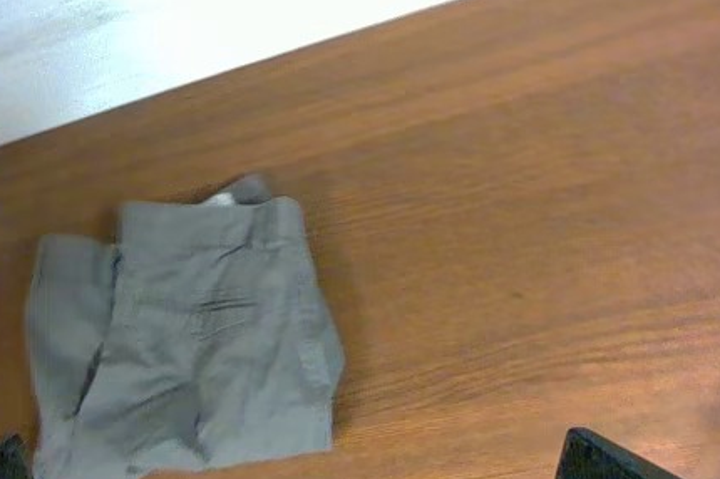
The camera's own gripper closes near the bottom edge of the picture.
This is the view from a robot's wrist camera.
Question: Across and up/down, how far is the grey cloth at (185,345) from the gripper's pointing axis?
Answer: 104 mm left, 206 mm down

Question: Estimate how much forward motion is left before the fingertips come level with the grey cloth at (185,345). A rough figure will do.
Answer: roughly 339 mm

